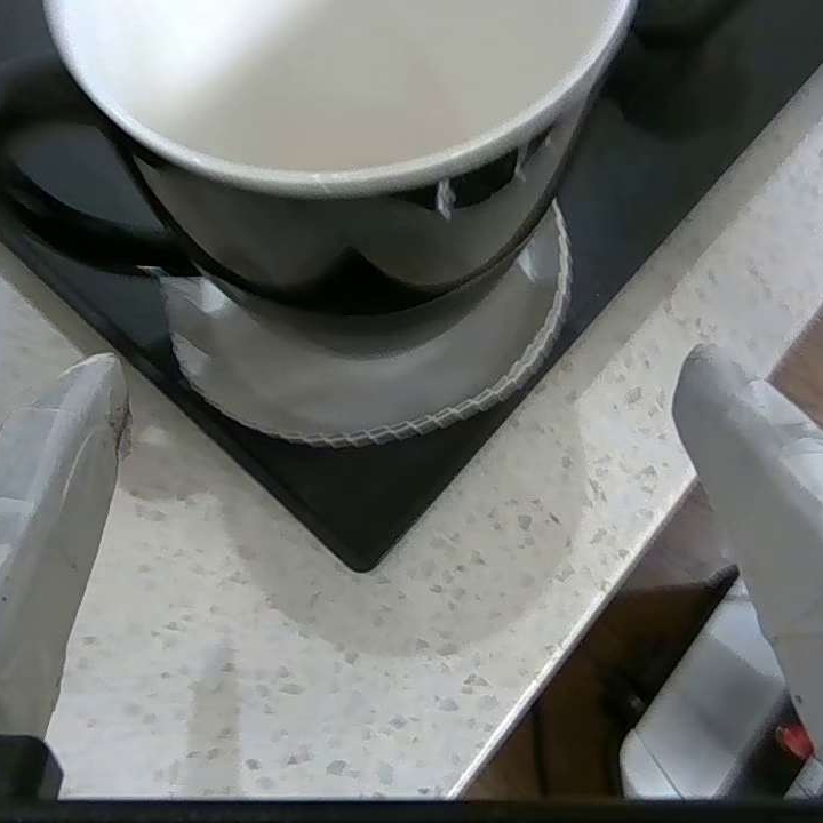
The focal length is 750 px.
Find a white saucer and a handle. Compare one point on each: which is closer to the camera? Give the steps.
White saucer: pixel (351, 384), depth: about 19.2 cm
Handle: pixel (31, 95), depth: about 13.2 cm
Comparison: 13.2 < 19.2
Answer: handle
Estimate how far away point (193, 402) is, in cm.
19.6
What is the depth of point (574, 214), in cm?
21.2
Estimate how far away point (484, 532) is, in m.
0.187
